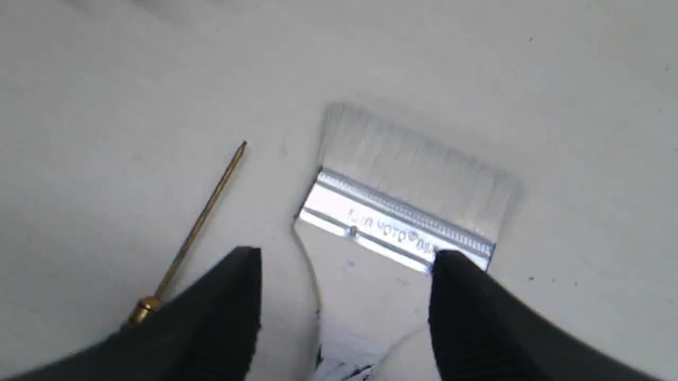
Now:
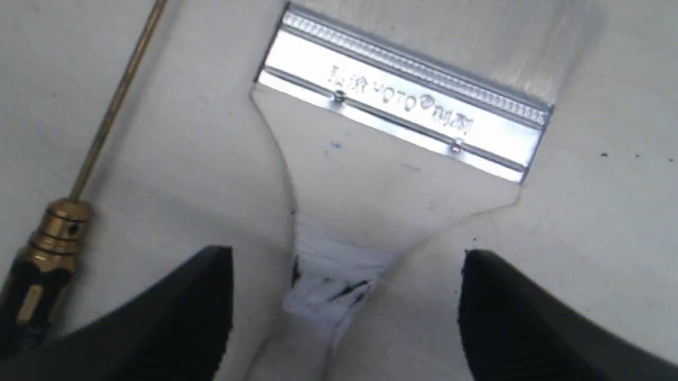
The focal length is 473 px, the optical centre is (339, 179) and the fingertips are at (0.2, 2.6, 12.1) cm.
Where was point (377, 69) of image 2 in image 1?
[380, 213]
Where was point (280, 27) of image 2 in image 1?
[315, 182]
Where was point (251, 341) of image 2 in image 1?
out of view
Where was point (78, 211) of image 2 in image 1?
[158, 305]
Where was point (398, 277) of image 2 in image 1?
[391, 364]
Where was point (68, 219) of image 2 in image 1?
[151, 310]
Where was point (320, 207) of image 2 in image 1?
[338, 308]
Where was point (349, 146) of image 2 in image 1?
[360, 264]
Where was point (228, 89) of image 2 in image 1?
[274, 221]
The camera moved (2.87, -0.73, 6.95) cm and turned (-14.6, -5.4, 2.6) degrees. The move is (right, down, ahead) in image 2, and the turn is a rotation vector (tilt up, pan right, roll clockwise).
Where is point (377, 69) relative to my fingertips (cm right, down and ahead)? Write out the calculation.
Match in image 1: (380, 213)
Lens distortion: small
With the camera's turn undone = (380, 213) rotated by (14.6, 5.4, -2.6) degrees = (425, 88)
Disparity in x = 425 - 377 = 48 px
Pixels from centre = 425 - 339 = 86 px
Depth = (focal length × move right - pixels from centre × move ahead) / disparity = (473 × 2.87 - 86 × 6.95) / 48 = (1357.51 - 597.7) / 48 = 759.81 / 48 = 15.8 cm
Right of the camera = (x - centre x) × depth / focal length = (377 - 339) × 15.8 / 473 = 1.3 cm
Down from the camera = (y - centre y) × depth / focal length = (69 - 179) × 15.8 / 473 = -3.7 cm
Offset = (right, down, depth) - fingertips = (1.3, -3.7, 15.8) - (0.2, 2.6, 12.1) = (1.1, -6.3, 3.7) cm
Between the fingers? no
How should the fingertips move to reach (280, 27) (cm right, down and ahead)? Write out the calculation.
Match in image 1: (315, 182)
Lens distortion: small
With the camera's turn undone = (315, 182) rotated by (14.6, 5.4, -2.6) degrees = (357, 59)
Disparity in x = 357 - 280 = 77 px
Pixels from centre = 357 - 339 = 18 px
Depth = (focal length × move right - pixels from centre × move ahead) / disparity = (473 × 2.87 - 18 × 6.95) / 77 = (1357.51 - 125.1) / 77 = 1232.41 / 77 = 16.0 cm
Right of the camera = (x - centre x) × depth / focal length = (280 - 339) × 16.0 / 473 = -2.0 cm
Down from the camera = (y - centre y) × depth / focal length = (27 - 179) × 16.0 / 473 = -5.1 cm
Offset = (right, down, depth) - fingertips = (-2.0, -5.1, 16.0) - (0.2, 2.6, 12.1) = (-2.2, -7.7, 3.9) cm
Between the fingers? no
